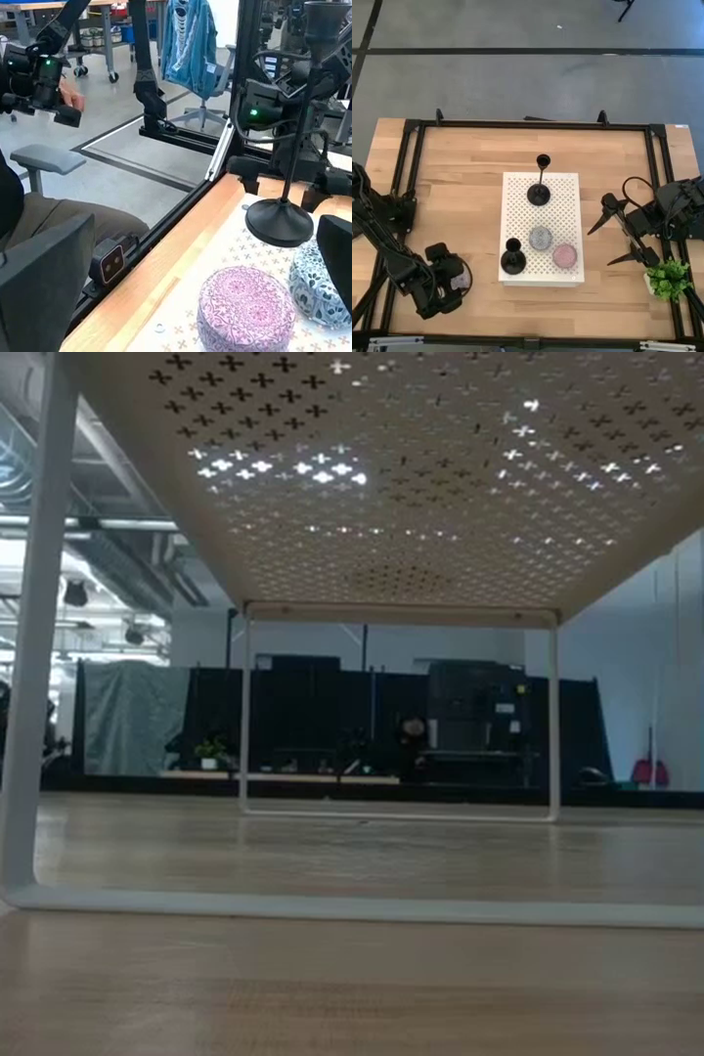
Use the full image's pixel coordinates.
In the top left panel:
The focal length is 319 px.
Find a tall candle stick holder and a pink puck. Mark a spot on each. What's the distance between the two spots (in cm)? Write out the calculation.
Tall candle stick holder: pixel (280, 224), depth ≈ 30.5 cm
Pink puck: pixel (246, 308), depth ≈ 19.6 cm
Offset in the image plane ≈ 6.6 cm
Depth offset = 30.5 - 19.6 = 10.9 cm
Total distance = √(offset in the image plane² + depth offset²) = √(6.6² + 10.9²) = 12.7 cm
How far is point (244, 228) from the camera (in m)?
0.322
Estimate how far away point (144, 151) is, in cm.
257.4
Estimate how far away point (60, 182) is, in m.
2.171
